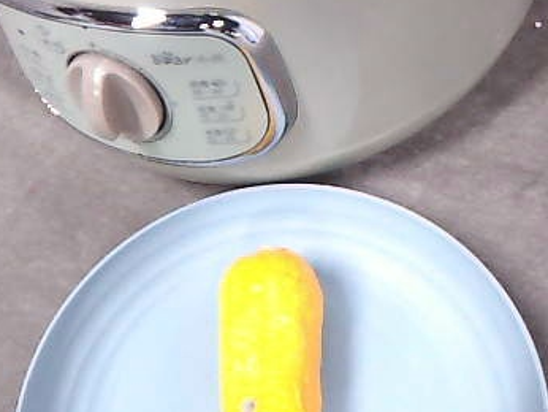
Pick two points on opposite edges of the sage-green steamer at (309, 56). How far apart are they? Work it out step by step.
Real size ≈ 20.1 cm
Opposite edges: (16, 56), (498, 56)
Size in the image = 498 - 16 = 482 px
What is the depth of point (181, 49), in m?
0.245
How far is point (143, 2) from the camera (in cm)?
23.7
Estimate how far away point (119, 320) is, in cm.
31.2
